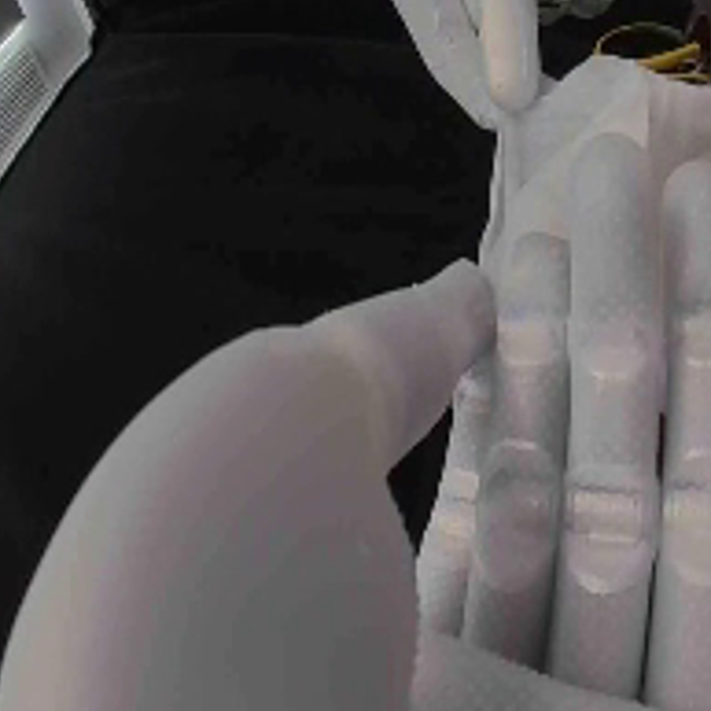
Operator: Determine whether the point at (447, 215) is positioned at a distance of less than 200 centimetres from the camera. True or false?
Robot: True
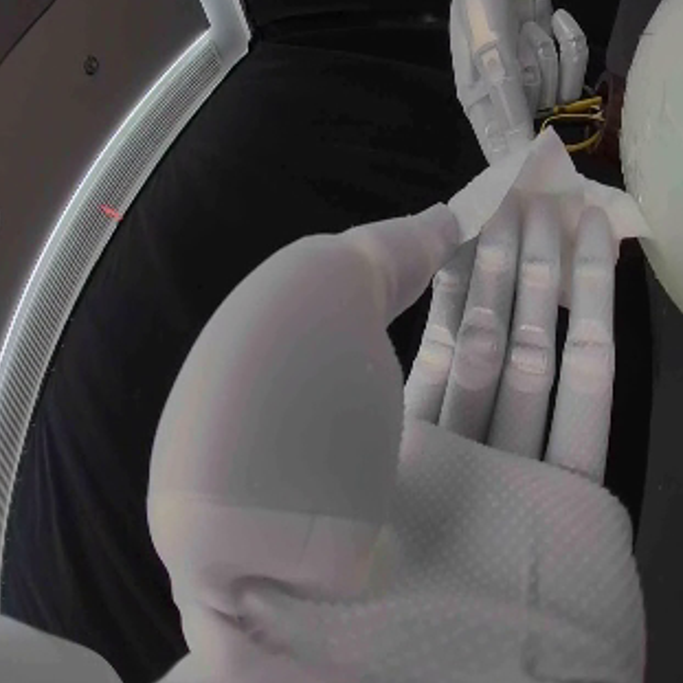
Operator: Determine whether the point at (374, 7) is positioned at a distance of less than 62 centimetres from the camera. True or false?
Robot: False
